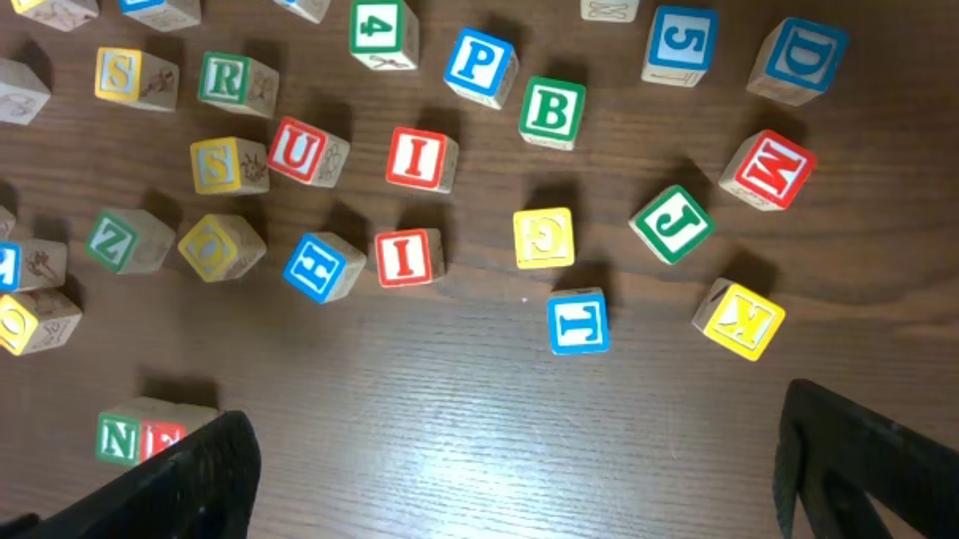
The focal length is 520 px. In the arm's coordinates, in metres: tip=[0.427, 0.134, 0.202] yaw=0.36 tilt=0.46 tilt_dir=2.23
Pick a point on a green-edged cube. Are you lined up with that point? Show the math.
Green-edged cube: at (674, 224)
Where the gripper would land: (553, 320)
Error right in the image ≈ 0.060 m
Error up in the image ≈ 0.050 m
Image right, in the arm's axes = (cos(yaw), sin(yaw)) = (cos(0.36), sin(0.36)) = (0.936, 0.352)
Image up, in the arm's axes = (-sin(yaw), cos(yaw)) = (-0.352, 0.936)
Move = error right × image right + error up × image up = 0.060 × (0.936, 0.352) + 0.050 × (-0.352, 0.936) = (0.039, 0.068) m
New position = tip + move = (0.427, 0.134) + (0.039, 0.068) = (0.466, 0.202) m
Length of the move = √(0.039² + 0.068²) = 0.078 m
Lined up (within 0.02 m)? 0.078 ≥ 0.02, so no
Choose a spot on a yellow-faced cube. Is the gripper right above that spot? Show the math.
Yellow-faced cube: at (544, 229)
Where the gripper would land: (553, 320)
Error right in the image ≈ -0.005 m
Error up in the image ≈ 0.048 m
Image right, in the arm's axes = (cos(yaw), sin(yaw)) = (cos(0.36), sin(0.36)) = (0.936, 0.352)
Image up, in the arm's axes = (-sin(yaw), cos(yaw)) = (-0.352, 0.936)
Move = error right × image right + error up × image up = -0.005 × (0.936, 0.352) + 0.048 × (-0.352, 0.936) = (-0.022, 0.043) m
New position = tip + move = (0.427, 0.134) + (-0.022, 0.043) = (0.405, 0.177) m
Length of the move = √((-0.022)² + 0.043²) = 0.048 m
Lined up (within 0.02 m)? 0.048 ≥ 0.02, so no
